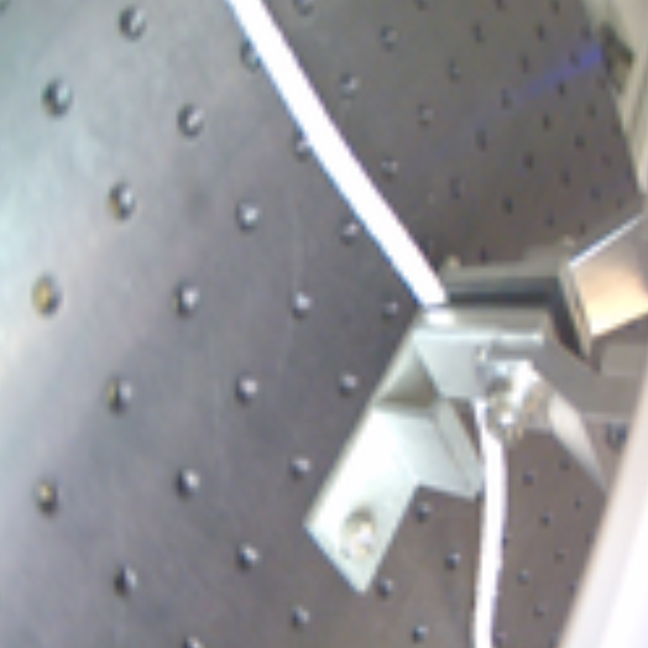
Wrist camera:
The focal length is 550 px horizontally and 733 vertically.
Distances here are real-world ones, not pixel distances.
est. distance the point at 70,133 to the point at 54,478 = 5.9 centimeters.
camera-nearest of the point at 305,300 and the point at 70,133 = The point at 70,133.
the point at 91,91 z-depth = 11.8 centimeters.
